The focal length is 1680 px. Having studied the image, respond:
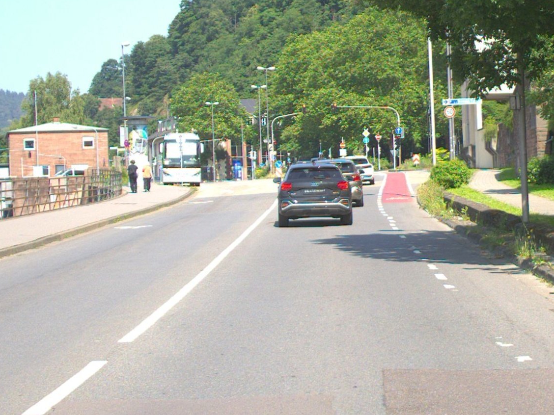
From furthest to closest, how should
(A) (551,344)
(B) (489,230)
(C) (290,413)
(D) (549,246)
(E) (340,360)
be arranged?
(B) (489,230)
(D) (549,246)
(A) (551,344)
(E) (340,360)
(C) (290,413)

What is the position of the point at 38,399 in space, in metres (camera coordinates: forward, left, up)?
(11.11, 1.56, -1.25)

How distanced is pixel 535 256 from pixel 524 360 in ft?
37.3

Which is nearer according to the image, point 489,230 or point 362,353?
point 362,353

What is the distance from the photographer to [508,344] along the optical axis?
1440 centimetres

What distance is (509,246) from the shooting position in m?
28.2

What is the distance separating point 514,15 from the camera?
79.4ft

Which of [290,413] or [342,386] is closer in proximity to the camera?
[290,413]

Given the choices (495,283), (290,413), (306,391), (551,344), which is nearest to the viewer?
(290,413)

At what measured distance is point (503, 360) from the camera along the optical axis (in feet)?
42.6

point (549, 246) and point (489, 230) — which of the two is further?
point (489, 230)

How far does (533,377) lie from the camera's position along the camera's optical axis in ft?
38.6

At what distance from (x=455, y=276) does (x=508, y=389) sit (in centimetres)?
1123

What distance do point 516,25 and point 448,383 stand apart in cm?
1329

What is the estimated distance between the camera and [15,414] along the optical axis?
34.3 ft

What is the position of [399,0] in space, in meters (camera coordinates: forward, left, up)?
(28.09, -2.05, 3.45)

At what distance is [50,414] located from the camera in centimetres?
1035

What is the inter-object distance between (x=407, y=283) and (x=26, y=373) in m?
9.19

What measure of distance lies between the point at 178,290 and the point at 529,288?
4.32 metres

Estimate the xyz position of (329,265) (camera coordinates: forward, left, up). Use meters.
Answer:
(25.42, -0.79, -0.87)

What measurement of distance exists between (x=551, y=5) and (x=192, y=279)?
7.75 meters

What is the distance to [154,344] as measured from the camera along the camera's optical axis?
14.6 m

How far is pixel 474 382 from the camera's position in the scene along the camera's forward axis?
11.6 meters
